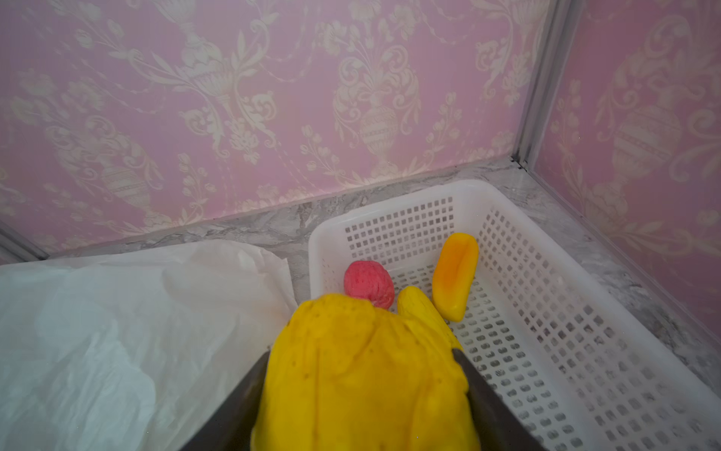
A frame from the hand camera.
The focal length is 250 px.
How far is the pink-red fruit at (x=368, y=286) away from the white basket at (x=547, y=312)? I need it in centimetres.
20.4 centimetres
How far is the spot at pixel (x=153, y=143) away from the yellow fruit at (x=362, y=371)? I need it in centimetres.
60.3 centimetres
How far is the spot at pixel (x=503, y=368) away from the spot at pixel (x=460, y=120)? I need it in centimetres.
41.9 centimetres
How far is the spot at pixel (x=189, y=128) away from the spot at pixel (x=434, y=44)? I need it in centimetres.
47.2 centimetres
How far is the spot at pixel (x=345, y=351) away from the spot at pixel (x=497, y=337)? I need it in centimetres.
32.9 centimetres
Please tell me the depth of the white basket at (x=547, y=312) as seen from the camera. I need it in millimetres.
281 millimetres
